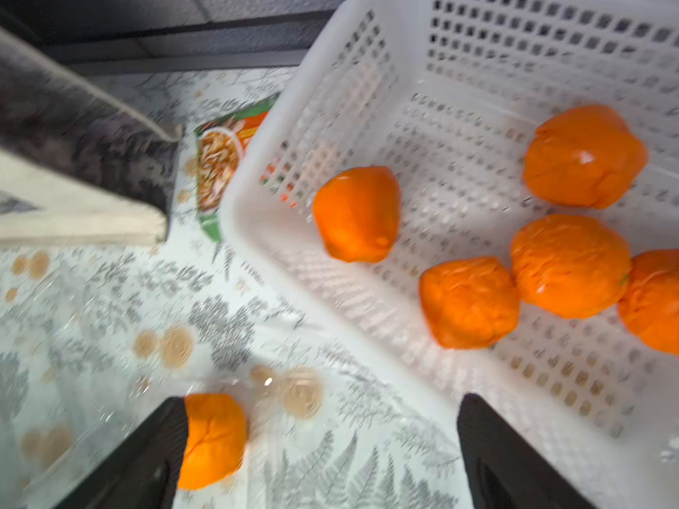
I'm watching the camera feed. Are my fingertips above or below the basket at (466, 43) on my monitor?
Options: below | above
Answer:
below
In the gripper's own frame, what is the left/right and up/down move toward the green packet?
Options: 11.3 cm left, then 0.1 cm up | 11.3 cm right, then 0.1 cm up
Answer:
11.3 cm left, then 0.1 cm up
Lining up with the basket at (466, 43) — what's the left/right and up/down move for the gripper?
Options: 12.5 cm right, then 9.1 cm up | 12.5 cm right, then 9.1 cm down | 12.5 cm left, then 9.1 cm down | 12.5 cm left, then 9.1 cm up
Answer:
12.5 cm right, then 9.1 cm up
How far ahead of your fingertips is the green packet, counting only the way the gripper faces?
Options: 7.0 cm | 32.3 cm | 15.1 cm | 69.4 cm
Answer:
32.3 cm
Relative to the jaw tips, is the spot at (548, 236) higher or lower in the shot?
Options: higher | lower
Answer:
higher
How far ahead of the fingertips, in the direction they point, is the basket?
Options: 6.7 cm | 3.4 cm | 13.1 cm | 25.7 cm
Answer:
25.7 cm
